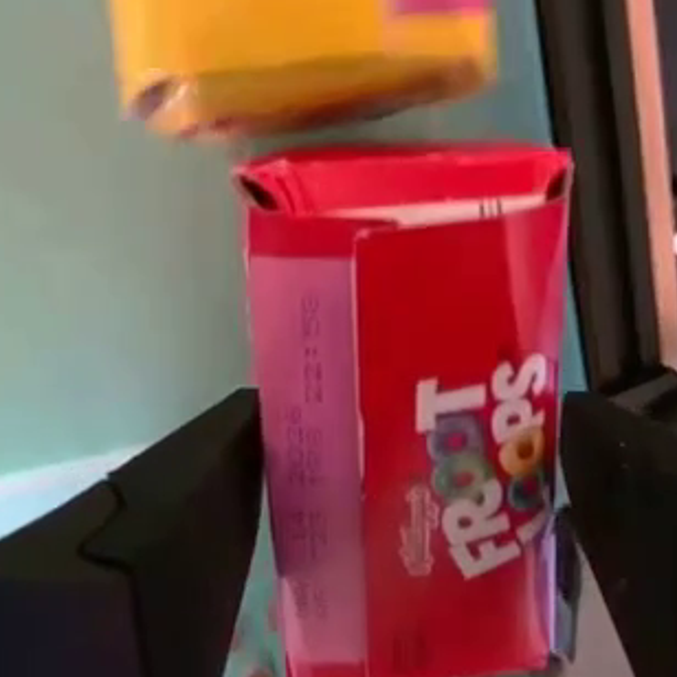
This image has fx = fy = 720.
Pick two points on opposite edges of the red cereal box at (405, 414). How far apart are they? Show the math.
Actual span ≈ 3.8 cm
Edges: (264, 427), (557, 402)
Span in pixels = √((557 − 264)² + (427 − 402)²) = 294 px
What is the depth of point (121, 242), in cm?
20.1
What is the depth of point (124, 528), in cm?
6.4
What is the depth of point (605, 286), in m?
0.198
